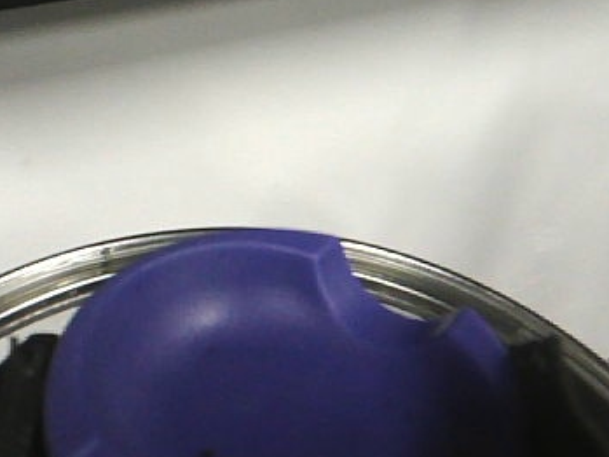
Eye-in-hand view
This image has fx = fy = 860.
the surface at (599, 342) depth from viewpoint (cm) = 55.0
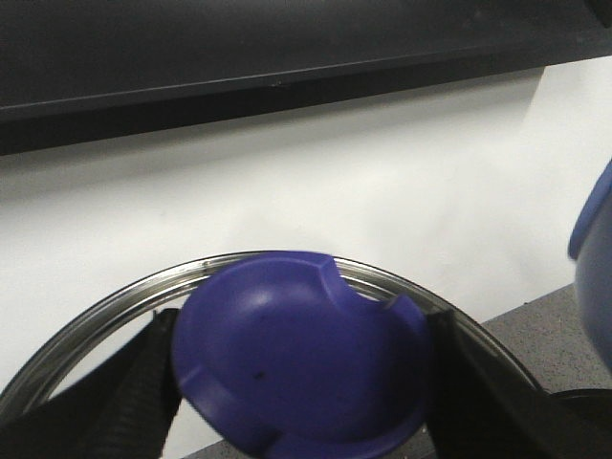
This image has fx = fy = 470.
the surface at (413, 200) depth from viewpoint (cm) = 42.7
